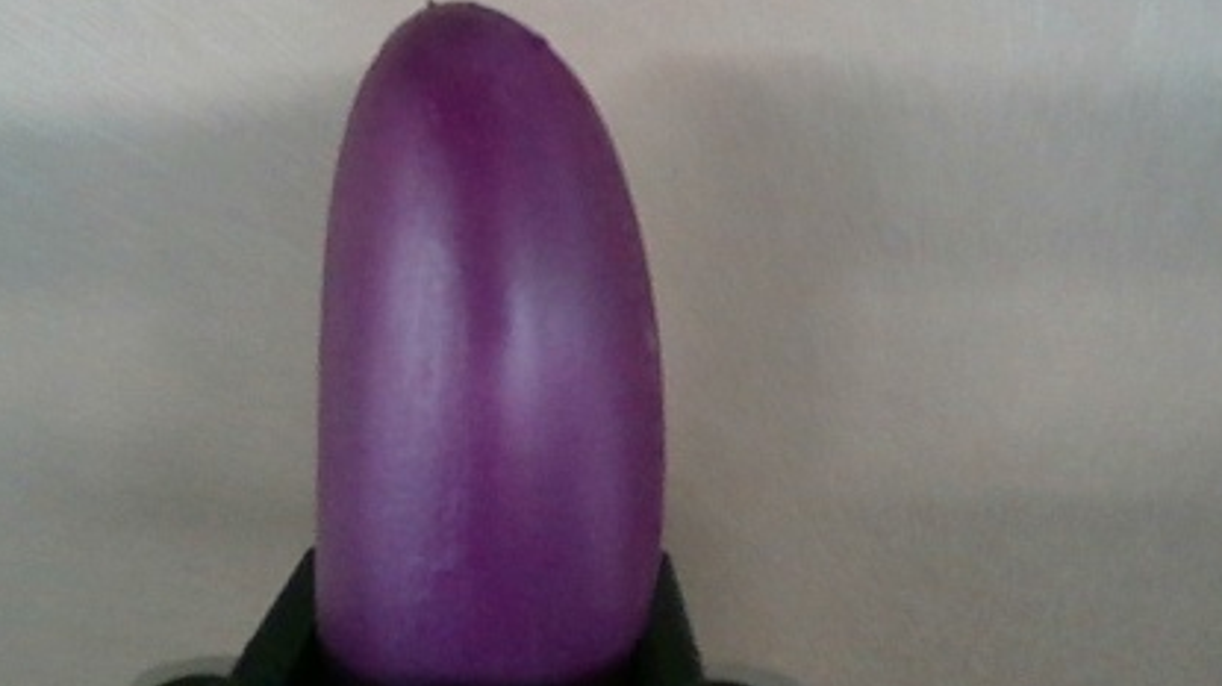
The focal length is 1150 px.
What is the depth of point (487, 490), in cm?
11.4
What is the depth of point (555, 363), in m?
0.116
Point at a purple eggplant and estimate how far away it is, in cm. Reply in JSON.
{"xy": [493, 419], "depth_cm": 11.4}
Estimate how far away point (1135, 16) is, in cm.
17.4
